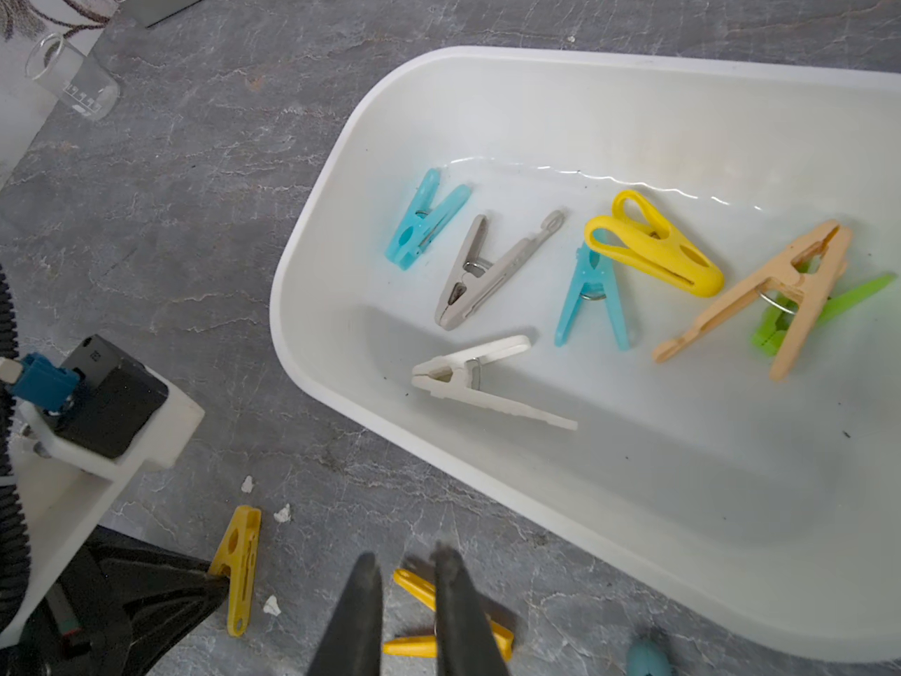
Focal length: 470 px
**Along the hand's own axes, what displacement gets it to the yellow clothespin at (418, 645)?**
Right 0.3 inches, down 4.8 inches, forward 2.4 inches.

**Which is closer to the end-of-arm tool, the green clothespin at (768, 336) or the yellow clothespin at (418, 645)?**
The yellow clothespin.

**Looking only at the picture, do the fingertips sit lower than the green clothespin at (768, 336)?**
Yes.

